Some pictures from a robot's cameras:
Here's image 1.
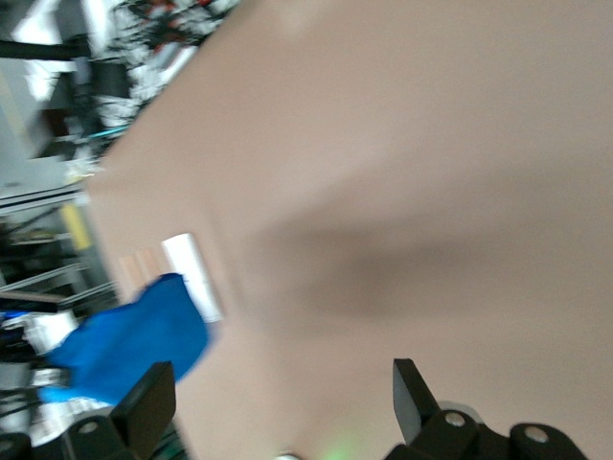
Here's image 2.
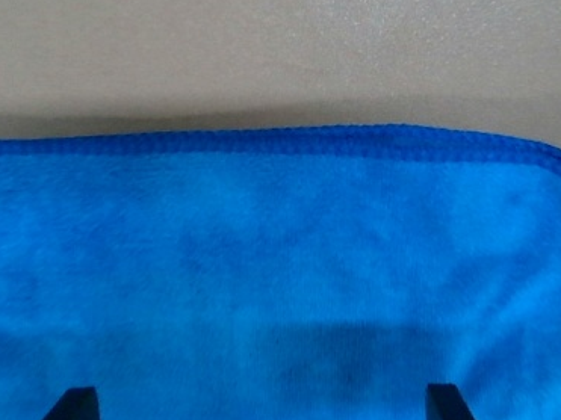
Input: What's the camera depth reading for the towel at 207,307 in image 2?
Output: Roughly 185 millimetres
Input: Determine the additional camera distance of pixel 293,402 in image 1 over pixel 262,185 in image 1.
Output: Roughly 133 millimetres
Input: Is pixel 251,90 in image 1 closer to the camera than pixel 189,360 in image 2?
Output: No
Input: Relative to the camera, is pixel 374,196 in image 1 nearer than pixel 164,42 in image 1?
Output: Yes
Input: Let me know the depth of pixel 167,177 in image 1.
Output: Roughly 919 millimetres
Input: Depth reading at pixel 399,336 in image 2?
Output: Roughly 185 millimetres
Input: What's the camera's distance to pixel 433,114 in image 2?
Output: Roughly 179 millimetres
